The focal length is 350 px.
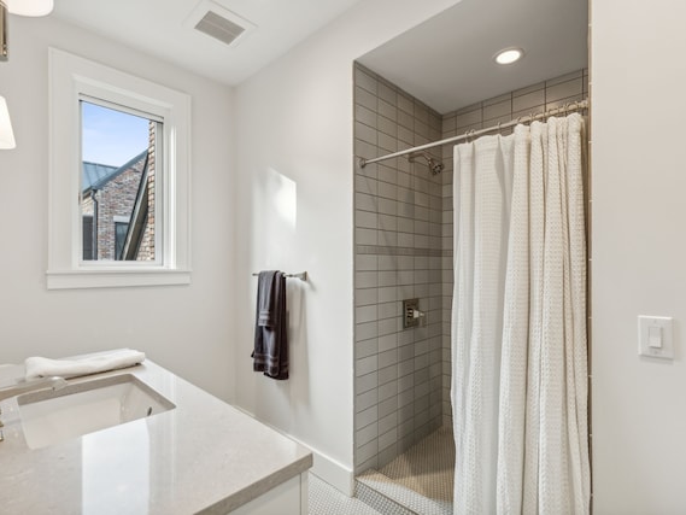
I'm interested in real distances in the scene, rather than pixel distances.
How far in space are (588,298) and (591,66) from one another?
2.39 ft

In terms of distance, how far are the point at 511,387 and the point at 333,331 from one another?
92cm

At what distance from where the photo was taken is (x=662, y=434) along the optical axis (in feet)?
3.15

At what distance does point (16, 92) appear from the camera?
1.78m

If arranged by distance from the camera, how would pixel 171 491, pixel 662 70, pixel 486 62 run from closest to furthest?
pixel 171 491
pixel 662 70
pixel 486 62

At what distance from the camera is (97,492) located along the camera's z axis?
665 millimetres

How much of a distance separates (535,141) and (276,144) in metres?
1.52

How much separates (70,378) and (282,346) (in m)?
1.01

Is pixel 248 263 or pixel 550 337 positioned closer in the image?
pixel 550 337

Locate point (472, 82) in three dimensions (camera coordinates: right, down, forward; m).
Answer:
(0.75, -1.01, 2.03)

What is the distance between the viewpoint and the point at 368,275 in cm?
186

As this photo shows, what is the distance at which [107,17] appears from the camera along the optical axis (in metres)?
1.91

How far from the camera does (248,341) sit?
8.22ft

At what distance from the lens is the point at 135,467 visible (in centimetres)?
74

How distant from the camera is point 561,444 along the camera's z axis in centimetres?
111

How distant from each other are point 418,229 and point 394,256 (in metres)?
0.33

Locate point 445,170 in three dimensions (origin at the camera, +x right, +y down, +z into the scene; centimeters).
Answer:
(72, -60, 245)

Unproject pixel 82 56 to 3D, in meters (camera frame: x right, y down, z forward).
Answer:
(-1.45, -1.13, 1.99)

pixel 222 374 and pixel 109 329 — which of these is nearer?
pixel 109 329

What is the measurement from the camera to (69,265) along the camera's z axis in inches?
76.4

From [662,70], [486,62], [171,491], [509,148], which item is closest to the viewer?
[171,491]

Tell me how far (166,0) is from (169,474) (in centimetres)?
208

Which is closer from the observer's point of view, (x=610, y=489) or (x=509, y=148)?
(x=610, y=489)
